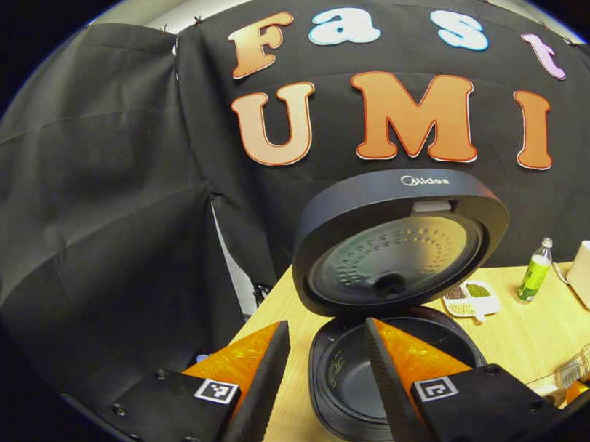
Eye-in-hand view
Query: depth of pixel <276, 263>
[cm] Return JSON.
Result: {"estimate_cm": 118.0}
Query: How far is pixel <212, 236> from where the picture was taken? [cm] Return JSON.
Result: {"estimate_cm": 108.0}
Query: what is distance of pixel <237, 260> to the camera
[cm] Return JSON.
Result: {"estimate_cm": 117.5}
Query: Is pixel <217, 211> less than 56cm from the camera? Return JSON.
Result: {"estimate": false}
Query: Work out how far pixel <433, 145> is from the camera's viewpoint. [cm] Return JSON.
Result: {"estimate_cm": 53.5}
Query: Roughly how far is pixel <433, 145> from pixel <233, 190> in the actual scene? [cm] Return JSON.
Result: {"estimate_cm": 82.3}
